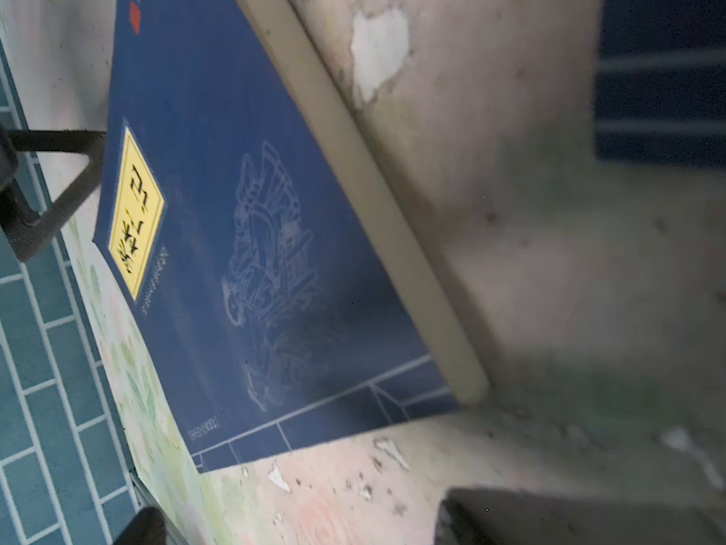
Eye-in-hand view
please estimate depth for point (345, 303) Looks like 90 mm.
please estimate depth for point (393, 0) Looks like 75 mm.
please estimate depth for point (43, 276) Looks like 495 mm.
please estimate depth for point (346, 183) Looks like 82 mm.
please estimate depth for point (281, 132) Looks like 89 mm.
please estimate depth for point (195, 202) Looks like 127 mm.
